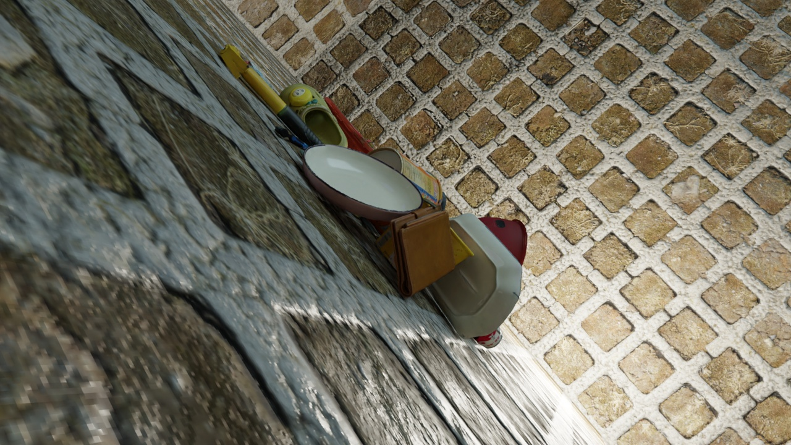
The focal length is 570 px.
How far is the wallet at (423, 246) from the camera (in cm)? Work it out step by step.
Edges: (421, 208), (420, 290)
Physical size parallel to the image plane ≈ 11.6 cm
Size in the image = √((421 − 420)² + (290 − 208)²) = 82 px
Depth = focal length × physical size / size in the image = 570 × 11.6 / 82 = 80.6 cm
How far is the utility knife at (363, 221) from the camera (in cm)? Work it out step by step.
Edges: (301, 145), (373, 235)
Physical size parallel to the image plane ≈ 19.4 cm
Size in the image = √((373 − 301)² + (235 − 145)²) = 115 px
Depth = focal length × physical size / size in the image = 570 × 19.4 / 115 = 96.2 cm
